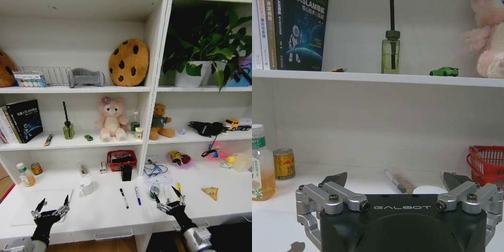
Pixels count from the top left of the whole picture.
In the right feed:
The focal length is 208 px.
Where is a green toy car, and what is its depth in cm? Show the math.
Location: (443, 72)
Edge pixels: (430, 71), (459, 71)
Size in pixels = 459 - 430 = 29 px
Physical size ≈ 7.8 cm
Distance from the camera = focal length * physical size / size in pixels = 208 * 7.8 / 29 = 55.9 cm
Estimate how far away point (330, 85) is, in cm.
72.9
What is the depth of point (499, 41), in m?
0.54
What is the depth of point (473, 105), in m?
0.71
